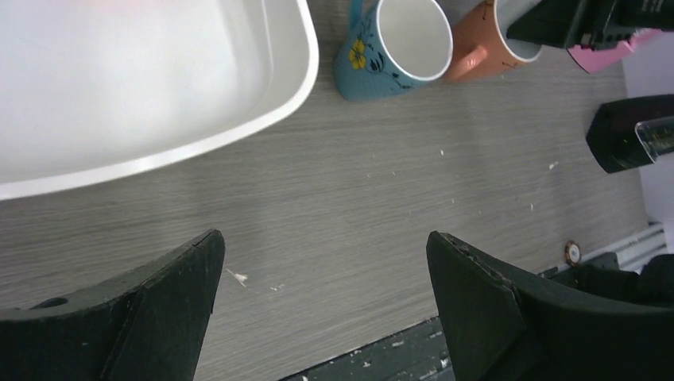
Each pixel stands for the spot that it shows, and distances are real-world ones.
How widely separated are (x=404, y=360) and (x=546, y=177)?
35.3cm

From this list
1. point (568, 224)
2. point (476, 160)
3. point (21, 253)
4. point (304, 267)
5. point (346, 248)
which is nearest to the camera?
point (21, 253)

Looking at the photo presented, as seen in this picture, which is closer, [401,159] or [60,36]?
[60,36]

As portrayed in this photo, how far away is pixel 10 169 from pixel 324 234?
24.4cm

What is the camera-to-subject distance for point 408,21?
30.8cm

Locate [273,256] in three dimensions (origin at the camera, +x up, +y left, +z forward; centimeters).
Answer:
(-6.1, 5.8, 31.8)

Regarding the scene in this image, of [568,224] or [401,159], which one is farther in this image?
[568,224]

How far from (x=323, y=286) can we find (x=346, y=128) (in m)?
0.165

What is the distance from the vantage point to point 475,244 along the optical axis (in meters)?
0.441

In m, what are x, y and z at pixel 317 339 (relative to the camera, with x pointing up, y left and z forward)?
(-0.144, 0.019, 0.333)

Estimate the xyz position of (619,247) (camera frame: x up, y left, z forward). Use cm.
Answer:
(-10.1, -50.7, 60.9)

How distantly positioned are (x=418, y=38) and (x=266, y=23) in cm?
13.8

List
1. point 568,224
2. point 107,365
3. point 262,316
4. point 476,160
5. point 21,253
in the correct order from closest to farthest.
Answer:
point 107,365
point 21,253
point 262,316
point 476,160
point 568,224

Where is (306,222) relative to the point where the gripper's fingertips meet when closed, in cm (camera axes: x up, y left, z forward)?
(-1.2, 2.6, 18.6)

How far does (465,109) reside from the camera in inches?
17.72

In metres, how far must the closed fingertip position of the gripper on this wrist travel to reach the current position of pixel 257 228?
0.179

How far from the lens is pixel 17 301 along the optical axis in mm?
234

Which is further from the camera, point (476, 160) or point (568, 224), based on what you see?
point (568, 224)

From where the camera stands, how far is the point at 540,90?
1.741 feet

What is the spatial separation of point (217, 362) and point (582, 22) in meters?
0.453

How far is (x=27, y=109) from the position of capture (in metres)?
0.239

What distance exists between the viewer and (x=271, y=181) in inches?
12.69

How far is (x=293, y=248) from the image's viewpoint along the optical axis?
32.8 cm

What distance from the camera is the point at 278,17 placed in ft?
0.891

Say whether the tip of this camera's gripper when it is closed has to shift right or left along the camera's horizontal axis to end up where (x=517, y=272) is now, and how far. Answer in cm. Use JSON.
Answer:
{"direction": "right", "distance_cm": 5.2}

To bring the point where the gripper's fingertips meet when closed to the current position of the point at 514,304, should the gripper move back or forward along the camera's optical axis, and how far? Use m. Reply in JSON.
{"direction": "back", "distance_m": 0.069}

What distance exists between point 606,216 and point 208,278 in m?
0.703
